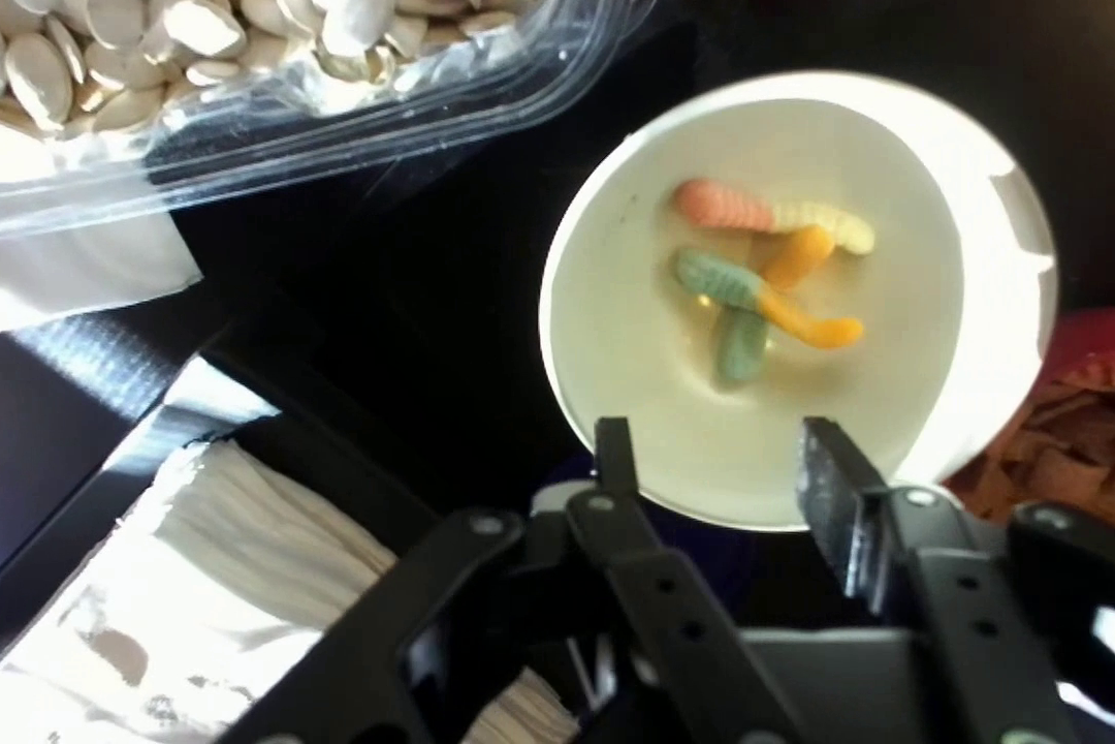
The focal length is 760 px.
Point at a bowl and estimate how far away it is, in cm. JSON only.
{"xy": [629, 363], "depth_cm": 20.0}
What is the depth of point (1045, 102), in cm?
20.3
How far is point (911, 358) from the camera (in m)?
0.20
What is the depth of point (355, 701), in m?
0.08
